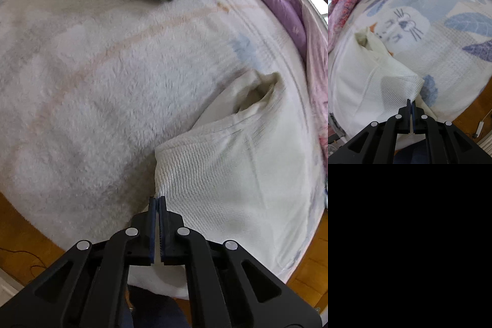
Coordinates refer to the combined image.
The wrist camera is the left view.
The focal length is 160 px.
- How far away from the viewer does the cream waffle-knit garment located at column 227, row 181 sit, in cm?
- Approximately 15.2 cm.
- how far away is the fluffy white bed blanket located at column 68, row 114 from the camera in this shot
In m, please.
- Approximately 0.115 m.
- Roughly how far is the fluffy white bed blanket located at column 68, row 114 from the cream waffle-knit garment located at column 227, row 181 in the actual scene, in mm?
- Approximately 170 mm.
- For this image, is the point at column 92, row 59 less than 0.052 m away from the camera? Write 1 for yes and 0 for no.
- 0
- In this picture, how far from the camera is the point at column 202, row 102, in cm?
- Approximately 15.8 cm.
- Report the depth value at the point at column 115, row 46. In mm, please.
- Approximately 120 mm.
